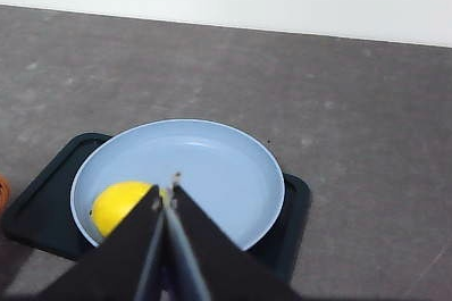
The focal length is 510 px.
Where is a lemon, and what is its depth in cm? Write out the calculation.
Location: (117, 200)
Opposite edges: (95, 224), (135, 180)
Apparent span = √((135 - 95)² + (224 - 180)²) = 59 px
True span ≈ 4.9 cm
Distance = focal length · true span / apparent span = 510 · 4.9 / 59 = 42.4 cm
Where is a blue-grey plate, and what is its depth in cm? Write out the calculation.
Location: (231, 174)
Opposite edges: (74, 180), (283, 186)
Apparent span = √((283 - 74)² + (186 - 180)²) = 209 px
True span ≈ 19.6 cm
Distance = focal length · true span / apparent span = 510 · 19.6 / 209 = 47.8 cm
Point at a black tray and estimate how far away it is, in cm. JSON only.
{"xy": [39, 220], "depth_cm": 48.2}
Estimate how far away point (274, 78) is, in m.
0.682
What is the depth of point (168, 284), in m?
0.117
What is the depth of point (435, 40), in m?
0.734
